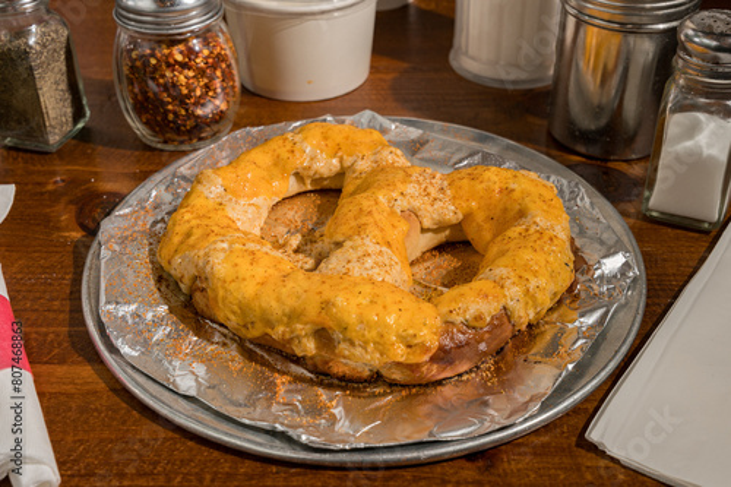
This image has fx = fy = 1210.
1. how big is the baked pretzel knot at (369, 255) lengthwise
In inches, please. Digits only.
9.0
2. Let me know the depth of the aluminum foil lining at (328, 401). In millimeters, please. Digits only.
634
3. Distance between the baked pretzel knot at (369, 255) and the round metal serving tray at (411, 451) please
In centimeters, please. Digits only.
12.1
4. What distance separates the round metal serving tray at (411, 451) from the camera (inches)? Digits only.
23.9
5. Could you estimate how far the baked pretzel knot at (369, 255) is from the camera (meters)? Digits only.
0.675
